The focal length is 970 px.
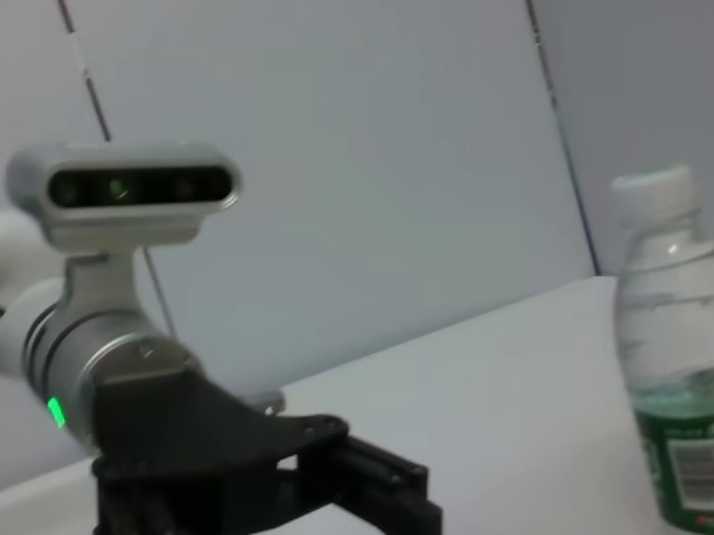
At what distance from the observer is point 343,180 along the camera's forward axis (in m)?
0.872

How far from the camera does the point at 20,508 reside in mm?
760

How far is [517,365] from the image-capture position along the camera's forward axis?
30.17 inches

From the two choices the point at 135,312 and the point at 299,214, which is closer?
the point at 135,312

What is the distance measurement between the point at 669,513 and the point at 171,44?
1.864ft

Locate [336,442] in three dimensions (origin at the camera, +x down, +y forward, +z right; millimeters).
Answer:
(67, 378, -8)

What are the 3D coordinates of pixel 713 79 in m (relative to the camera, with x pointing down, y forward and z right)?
(-0.133, 0.695, 0.251)

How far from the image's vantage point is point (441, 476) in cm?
60.7

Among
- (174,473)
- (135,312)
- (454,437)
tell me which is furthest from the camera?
(454,437)

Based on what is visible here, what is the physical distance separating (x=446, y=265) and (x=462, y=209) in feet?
0.179

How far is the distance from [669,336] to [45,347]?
0.263 m

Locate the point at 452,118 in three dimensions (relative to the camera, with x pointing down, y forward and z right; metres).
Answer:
(-0.137, 0.889, 0.088)

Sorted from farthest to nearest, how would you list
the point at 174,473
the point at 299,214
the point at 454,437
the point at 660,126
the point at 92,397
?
the point at 299,214
the point at 660,126
the point at 454,437
the point at 92,397
the point at 174,473

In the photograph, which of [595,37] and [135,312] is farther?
[595,37]

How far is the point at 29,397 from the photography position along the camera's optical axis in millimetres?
824

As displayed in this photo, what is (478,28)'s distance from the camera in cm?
88.2

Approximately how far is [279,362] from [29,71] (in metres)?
0.330

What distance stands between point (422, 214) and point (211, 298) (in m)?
0.207

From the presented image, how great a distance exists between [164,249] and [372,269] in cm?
18.9

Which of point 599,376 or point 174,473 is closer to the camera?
point 174,473

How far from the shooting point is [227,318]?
86.4cm

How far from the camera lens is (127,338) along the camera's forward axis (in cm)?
41.0

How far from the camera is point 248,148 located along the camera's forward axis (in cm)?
84.6
